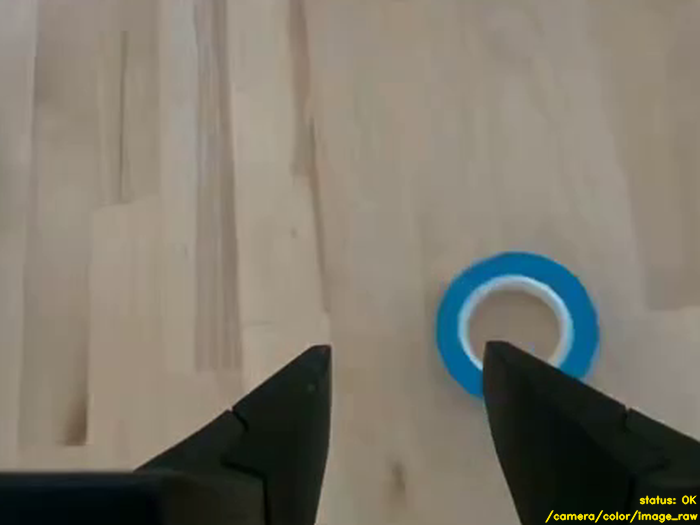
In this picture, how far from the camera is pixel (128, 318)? ~11.2 in
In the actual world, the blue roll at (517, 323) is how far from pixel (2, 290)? ~11.7 in
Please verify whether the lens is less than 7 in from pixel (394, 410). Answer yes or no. No
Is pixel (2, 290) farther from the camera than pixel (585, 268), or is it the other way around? Pixel (2, 290)
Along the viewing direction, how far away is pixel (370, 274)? ~9.9 in
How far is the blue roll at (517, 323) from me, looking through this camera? ~9.0 in
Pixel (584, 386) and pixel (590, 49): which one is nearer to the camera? Pixel (584, 386)
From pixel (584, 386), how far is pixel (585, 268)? ~6.2 in
